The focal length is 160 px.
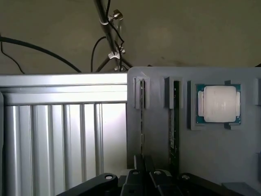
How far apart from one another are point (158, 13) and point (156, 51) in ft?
0.827

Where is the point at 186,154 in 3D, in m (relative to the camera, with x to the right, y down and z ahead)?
(0.069, 0.067, 0.196)

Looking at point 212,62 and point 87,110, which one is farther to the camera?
point 212,62

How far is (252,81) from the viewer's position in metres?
0.197

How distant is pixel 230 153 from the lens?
0.650 ft

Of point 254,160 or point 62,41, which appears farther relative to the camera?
point 62,41

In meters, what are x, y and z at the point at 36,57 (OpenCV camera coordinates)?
(-0.606, -0.273, 1.033)

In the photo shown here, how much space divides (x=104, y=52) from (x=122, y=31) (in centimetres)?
18.6

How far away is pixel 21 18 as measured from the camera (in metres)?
1.035

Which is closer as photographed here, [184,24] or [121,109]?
[121,109]

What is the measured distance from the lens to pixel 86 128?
0.660ft

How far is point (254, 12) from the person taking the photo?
1.074 meters

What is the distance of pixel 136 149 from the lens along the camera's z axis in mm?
194

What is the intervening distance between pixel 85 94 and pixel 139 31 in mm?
960

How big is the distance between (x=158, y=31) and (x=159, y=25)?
0.041 meters

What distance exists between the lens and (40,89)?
7.84 inches

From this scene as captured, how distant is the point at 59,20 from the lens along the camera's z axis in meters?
1.041
